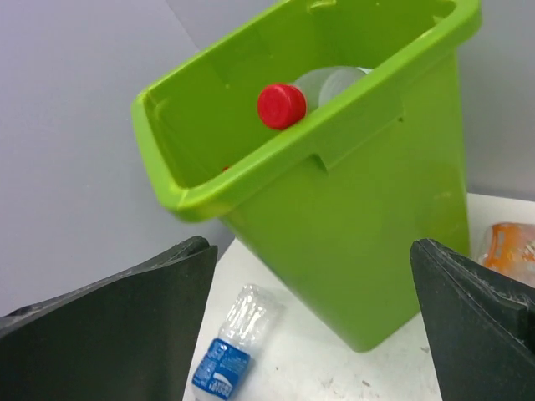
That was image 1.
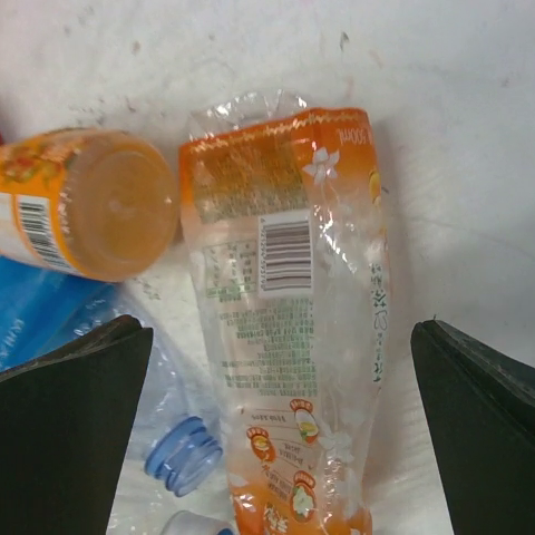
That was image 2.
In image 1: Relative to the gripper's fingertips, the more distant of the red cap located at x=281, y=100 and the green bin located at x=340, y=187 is the green bin.
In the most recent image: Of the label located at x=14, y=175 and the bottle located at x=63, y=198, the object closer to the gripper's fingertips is the bottle.
